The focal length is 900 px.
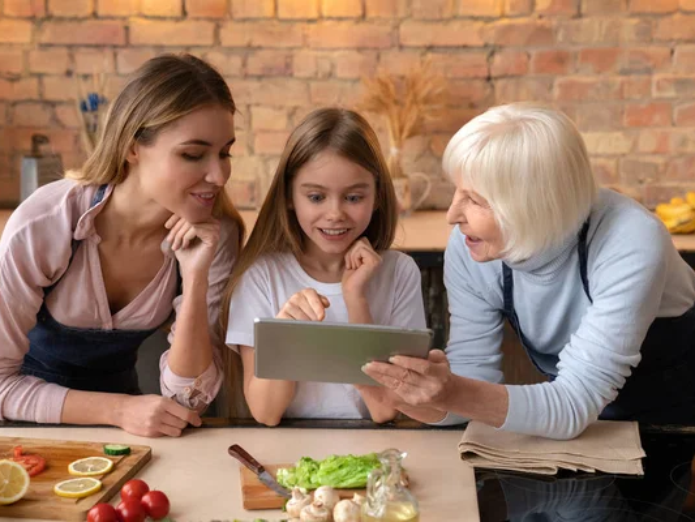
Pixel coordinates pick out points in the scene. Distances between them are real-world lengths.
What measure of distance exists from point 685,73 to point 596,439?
7.66ft

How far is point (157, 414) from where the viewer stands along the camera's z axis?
66.2 inches

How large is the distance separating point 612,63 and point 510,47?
0.40 meters

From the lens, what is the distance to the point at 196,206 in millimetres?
1938

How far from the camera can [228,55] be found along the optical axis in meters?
3.63

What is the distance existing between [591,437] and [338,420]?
47 cm

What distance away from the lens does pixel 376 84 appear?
348 cm

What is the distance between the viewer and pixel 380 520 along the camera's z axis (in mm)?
1250

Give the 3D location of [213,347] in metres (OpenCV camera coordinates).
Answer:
(-0.31, 0.20, 2.04)

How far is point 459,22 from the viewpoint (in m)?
3.55

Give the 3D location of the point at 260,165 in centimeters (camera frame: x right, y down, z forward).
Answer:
(-36, -40, 370)

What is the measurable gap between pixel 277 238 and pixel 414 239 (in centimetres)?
110

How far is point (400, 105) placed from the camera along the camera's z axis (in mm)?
3568

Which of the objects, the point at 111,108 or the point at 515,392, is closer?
the point at 515,392

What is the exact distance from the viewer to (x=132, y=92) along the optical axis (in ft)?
6.33

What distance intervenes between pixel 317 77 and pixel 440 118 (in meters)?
0.52

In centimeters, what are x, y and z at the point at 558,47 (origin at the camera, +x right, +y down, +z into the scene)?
(83, -84, 354)

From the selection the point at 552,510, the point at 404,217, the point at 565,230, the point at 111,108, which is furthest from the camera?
the point at 404,217

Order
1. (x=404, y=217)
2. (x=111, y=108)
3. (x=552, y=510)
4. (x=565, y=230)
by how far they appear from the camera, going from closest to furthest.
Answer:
(x=552, y=510), (x=565, y=230), (x=111, y=108), (x=404, y=217)

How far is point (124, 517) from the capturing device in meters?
1.32

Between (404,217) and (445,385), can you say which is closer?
(445,385)

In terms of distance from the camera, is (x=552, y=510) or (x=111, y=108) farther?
(x=111, y=108)

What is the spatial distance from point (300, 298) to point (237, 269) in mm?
351
